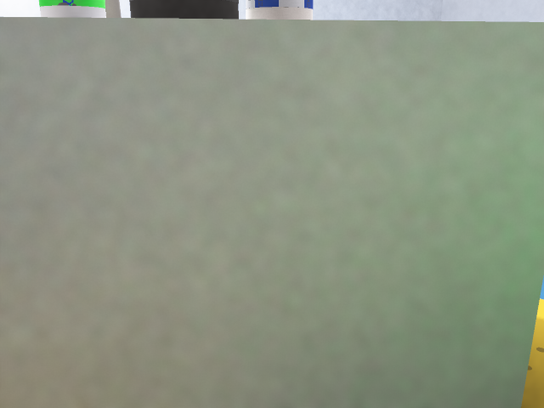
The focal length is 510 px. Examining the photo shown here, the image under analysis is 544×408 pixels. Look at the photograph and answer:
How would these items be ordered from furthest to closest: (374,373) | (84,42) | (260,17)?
(260,17)
(374,373)
(84,42)

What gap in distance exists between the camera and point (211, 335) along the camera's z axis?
0.842 ft

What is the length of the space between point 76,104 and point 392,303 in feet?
0.59

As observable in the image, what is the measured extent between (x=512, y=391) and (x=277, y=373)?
13.6cm

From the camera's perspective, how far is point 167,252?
0.24m

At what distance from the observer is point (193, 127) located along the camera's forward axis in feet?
0.74

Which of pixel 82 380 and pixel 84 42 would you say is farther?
pixel 82 380

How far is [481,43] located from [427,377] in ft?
0.57

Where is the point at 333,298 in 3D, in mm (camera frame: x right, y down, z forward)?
(31, 48, 258)

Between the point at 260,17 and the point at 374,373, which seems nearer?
the point at 374,373

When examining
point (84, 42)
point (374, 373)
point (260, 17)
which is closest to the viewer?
point (84, 42)

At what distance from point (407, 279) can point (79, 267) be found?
0.528 ft

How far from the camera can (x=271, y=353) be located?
0.26 m

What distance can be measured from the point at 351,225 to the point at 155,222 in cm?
9.4

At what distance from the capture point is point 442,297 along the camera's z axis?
0.870 feet

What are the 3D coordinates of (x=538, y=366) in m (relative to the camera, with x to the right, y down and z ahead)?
(0.196, 0.120, 0.375)

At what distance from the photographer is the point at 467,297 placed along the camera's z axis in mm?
267

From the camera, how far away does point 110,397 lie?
0.26 meters

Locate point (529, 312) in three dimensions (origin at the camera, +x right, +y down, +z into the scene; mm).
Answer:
(138, 58, 274)

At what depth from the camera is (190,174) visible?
0.760 ft

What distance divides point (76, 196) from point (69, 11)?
0.16m

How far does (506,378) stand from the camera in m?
0.28
